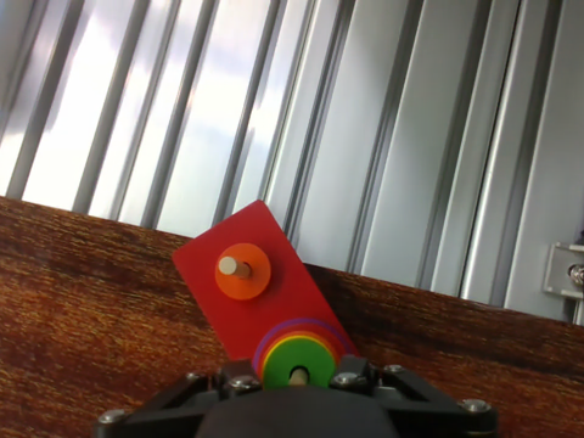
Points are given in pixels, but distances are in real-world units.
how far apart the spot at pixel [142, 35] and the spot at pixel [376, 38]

Looks like 14 cm.

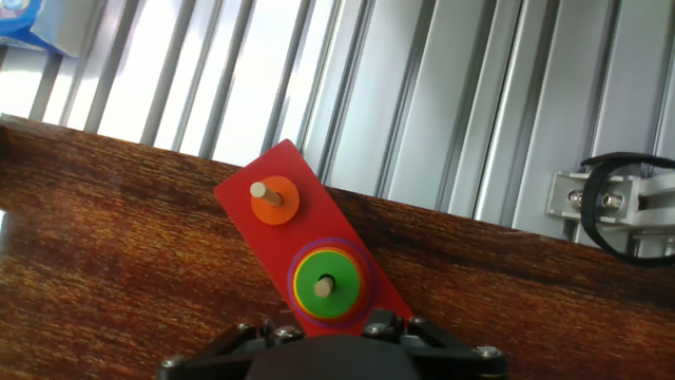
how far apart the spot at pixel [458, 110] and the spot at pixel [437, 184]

Looks like 5 cm.

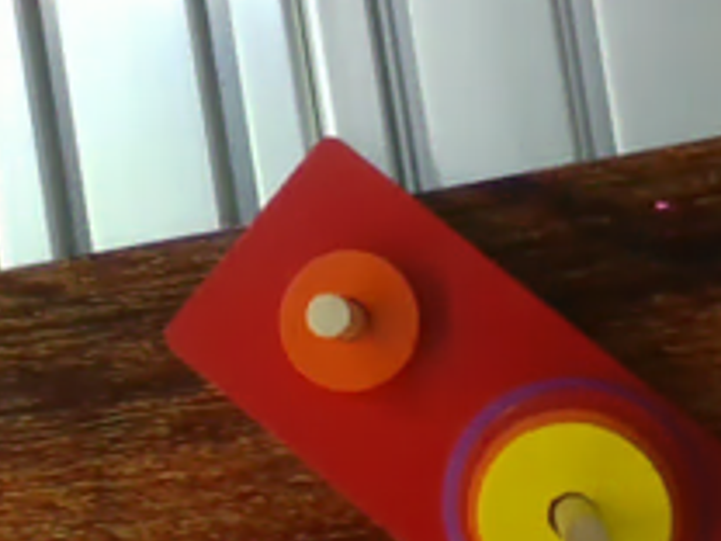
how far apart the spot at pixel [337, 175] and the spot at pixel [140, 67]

Looks like 6 cm.

